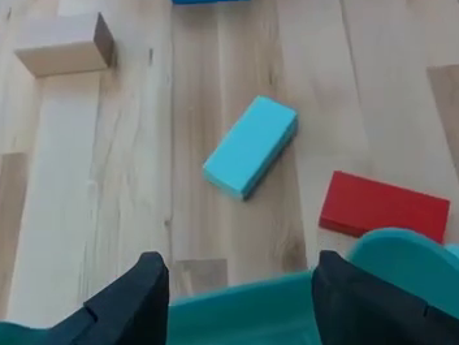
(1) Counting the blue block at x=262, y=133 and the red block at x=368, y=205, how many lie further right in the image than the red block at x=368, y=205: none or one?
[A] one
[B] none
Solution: B
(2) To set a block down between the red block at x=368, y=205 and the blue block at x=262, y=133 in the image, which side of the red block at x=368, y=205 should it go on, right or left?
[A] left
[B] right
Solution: A
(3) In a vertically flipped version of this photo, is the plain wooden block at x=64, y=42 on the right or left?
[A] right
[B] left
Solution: B
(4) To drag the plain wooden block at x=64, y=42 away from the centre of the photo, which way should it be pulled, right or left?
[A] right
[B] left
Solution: B
